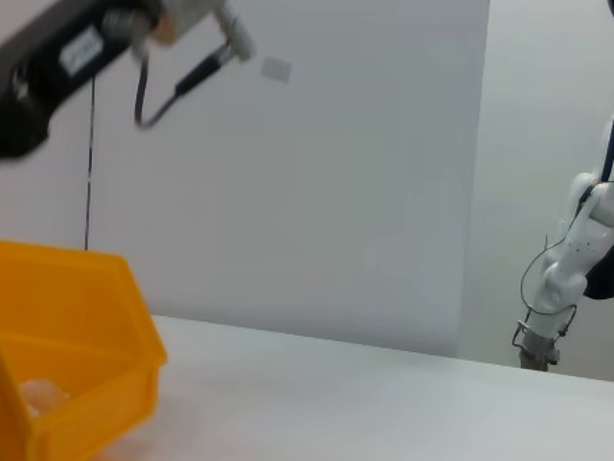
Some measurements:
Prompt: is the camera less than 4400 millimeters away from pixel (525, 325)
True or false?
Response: True.

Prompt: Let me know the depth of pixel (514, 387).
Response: Roughly 72.7 centimeters from the viewpoint.

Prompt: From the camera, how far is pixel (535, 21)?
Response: It's roughly 239.5 centimeters from the lens.

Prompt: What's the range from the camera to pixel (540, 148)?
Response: About 243.1 centimeters.

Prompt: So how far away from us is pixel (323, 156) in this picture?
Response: Roughly 84.5 centimeters.

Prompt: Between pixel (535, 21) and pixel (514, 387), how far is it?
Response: roughly 187.7 centimeters

